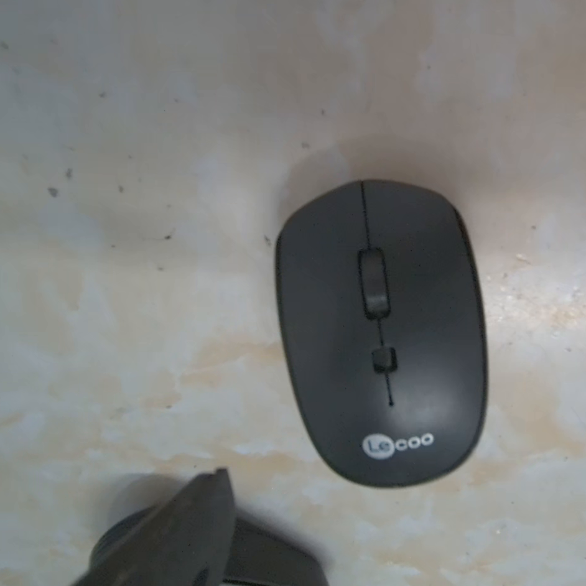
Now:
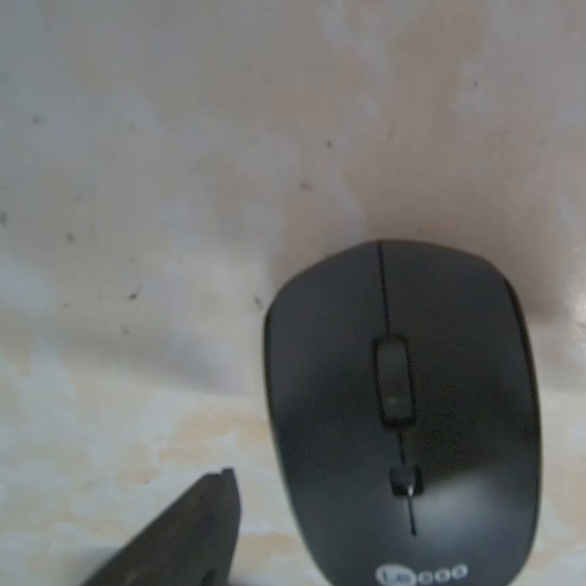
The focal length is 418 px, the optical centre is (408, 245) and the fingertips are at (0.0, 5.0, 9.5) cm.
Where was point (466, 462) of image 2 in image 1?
[427, 345]
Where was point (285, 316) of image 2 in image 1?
[291, 239]
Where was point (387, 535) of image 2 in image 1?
[371, 408]
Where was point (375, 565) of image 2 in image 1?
[362, 436]
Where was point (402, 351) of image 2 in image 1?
[379, 259]
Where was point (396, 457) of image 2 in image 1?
[377, 341]
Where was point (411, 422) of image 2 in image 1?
[387, 314]
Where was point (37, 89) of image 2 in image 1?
[103, 72]
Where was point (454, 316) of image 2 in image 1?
[416, 235]
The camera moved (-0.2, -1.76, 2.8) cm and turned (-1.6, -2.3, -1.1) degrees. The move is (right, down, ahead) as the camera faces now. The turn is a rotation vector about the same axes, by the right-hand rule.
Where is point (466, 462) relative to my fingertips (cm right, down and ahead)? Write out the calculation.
Same point in image 1: (427, 345)
Lens distortion: small
Without the rotation = (427, 345) rotated by (1.6, 2.3, 1.1) degrees = (442, 333)
Parallax in y = 333 - 462 = -129 px
Pixels from centre = 333 - 245 = 88 px
Depth = (focal length × move down - pixels from centre × move ahead) / parallax = (418 × (-1.76) - 88 × 2.8) / (-129) = (-735.68 - 246.4) / (-129) = -982.08 / (-129) = 7.6 cm
Right of the camera ≈ 1.1 cm
Down from the camera ≈ 3.7 cm
From the fingertips = (right, down, depth) - fingertips = (1.1, 3.7, 7.6) - (0.0, 5.0, 9.5) = (1.1, -1.3, -1.9) cm
Between the fingers? no
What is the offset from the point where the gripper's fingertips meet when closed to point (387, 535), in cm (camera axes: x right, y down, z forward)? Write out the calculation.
Same point in image 1: (371, 408)
Lens distortion: small
Without the rotation = (371, 408) rotated by (1.6, 2.3, 1.1) degrees = (385, 394)
Parallax in y = 394 - 535 = -141 px
Pixels from centre = 394 - 245 = 149 px
Depth = (focal length × move down - pixels from centre × move ahead) / parallax = (418 × (-1.76) - 149 × 2.8) / (-141) = (-735.68 - 417.2) / (-141) = -1152.88 / (-141) = 8.2 cm
Right of the camera ≈ -0.4 cm
Down from the camera ≈ 5.3 cm
From the fingertips = (right, down, depth) - fingertips = (-0.4, 5.3, 8.2) - (0.0, 5.0, 9.5) = (-0.4, 0.3, -1.3) cm
Between the fingers? yes
